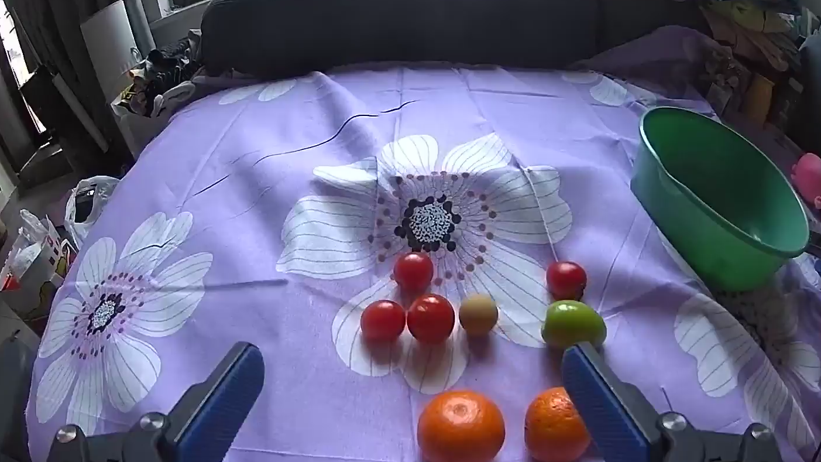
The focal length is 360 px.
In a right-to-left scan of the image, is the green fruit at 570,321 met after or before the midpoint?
before
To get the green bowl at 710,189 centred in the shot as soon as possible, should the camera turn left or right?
right
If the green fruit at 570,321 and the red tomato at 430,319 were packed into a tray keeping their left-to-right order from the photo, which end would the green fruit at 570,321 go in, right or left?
right
